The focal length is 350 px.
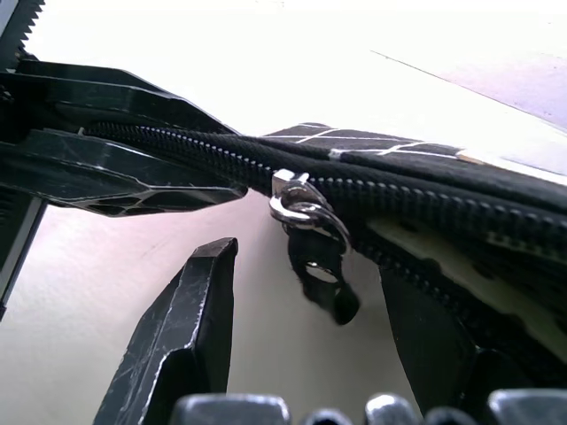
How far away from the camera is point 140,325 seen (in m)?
0.065

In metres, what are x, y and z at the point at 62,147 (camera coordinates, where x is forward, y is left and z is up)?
(0.080, 0.050, 0.015)

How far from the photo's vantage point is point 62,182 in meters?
0.080

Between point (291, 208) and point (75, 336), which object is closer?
point (291, 208)

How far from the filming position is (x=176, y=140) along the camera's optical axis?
79 mm

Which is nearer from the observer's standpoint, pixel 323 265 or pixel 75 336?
pixel 323 265

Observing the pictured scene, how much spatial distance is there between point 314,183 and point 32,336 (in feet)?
0.587

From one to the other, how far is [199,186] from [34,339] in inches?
5.99

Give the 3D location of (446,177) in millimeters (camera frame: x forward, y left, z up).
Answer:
(61, -29, 6)

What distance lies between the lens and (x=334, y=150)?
0.070 metres

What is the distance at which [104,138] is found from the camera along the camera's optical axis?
0.085 meters

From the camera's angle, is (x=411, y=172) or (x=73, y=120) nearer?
(x=411, y=172)

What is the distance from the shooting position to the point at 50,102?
0.272 feet

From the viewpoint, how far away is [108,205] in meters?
0.085

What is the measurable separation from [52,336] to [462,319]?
0.601ft

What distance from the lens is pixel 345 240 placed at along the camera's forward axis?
70 mm

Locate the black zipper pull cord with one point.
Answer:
(322, 277)

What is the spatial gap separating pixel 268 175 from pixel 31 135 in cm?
5.8
